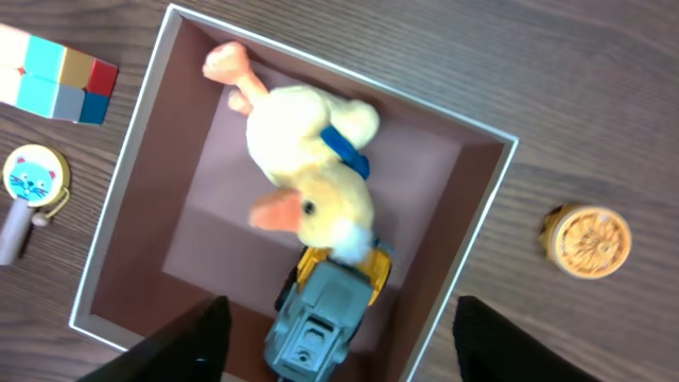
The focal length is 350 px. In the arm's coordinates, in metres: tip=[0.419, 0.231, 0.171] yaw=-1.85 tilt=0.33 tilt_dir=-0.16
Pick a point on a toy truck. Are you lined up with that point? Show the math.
Toy truck: pixel (331, 291)
Going straight down, the gripper lands at: (344, 231)
Gap right in the picture ≈ -0.007 m
Gap up in the picture ≈ -0.038 m
Picture right, in the arm's axes = (cos(yaw), sin(yaw)) = (cos(-1.85), sin(-1.85)) = (-0.276, -0.961)
Picture up, in the arm's axes = (-sin(yaw), cos(yaw)) = (0.961, -0.276)
Move = gap right × picture right + gap up × picture up = -0.007 × (-0.276, -0.961) + (-0.038) × (0.961, -0.276) = (-0.035, 0.017) m
Goal = tip + move = (0.419, 0.231) + (-0.035, 0.017) = (0.384, 0.248) m
Length of the move = √((-0.035)² + 0.017²) = 0.039 m
Lined up (within 0.02 m)? 0.039 ≥ 0.02, so no
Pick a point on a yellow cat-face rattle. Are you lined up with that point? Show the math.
Yellow cat-face rattle: pixel (36, 174)
Going straight down, the gripper lands at: (344, 231)
Gap right in the picture ≈ -0.251 m
Gap up in the picture ≈ 0.026 m
Picture right, in the arm's axes = (cos(yaw), sin(yaw)) = (cos(-1.85), sin(-1.85)) = (-0.276, -0.961)
Picture up, in the arm's axes = (-sin(yaw), cos(yaw)) = (0.961, -0.276)
Move = gap right × picture right + gap up × picture up = -0.251 × (-0.276, -0.961) + 0.026 × (0.961, -0.276) = (0.094, 0.234) m
Goal = tip + move = (0.419, 0.231) + (0.094, 0.234) = (0.513, 0.465) m
Length of the move = √(0.094² + 0.234²) = 0.252 m
Lined up (within 0.02 m)? 0.252 ≥ 0.02, so no
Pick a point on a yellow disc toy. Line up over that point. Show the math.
Yellow disc toy: pixel (588, 233)
Going straight down, the gripper lands at: (344, 231)
Gap right in the picture ≈ 0.169 m
Gap up in the picture ≈ -0.010 m
Picture right, in the arm's axes = (cos(yaw), sin(yaw)) = (cos(-1.85), sin(-1.85)) = (-0.276, -0.961)
Picture up, in the arm's axes = (-sin(yaw), cos(yaw)) = (0.961, -0.276)
Move = gap right × picture right + gap up × picture up = 0.169 × (-0.276, -0.961) + (-0.010) × (0.961, -0.276) = (-0.056, -0.160) m
Goal = tip + move = (0.419, 0.231) + (-0.056, -0.160) = (0.363, 0.071) m
Length of the move = √((-0.056)² + (-0.160)²) = 0.170 m
Lined up before moving (within 0.02 m)? 0.170 ≥ 0.02, so no
